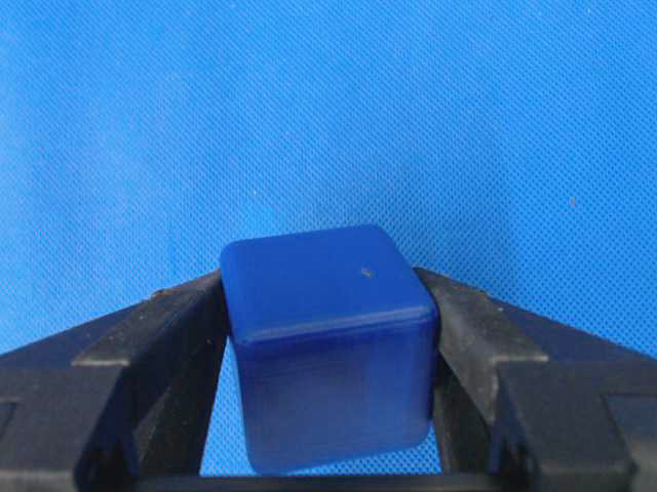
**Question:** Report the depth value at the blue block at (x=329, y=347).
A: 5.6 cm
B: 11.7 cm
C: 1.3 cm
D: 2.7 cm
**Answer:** B

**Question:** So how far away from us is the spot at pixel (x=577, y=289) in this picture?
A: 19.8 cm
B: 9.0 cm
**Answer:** A

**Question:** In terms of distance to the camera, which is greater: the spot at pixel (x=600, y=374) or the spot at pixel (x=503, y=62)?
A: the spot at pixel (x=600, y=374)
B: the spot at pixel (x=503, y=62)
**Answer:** B

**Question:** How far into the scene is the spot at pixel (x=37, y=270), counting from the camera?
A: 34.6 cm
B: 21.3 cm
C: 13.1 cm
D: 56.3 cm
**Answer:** B

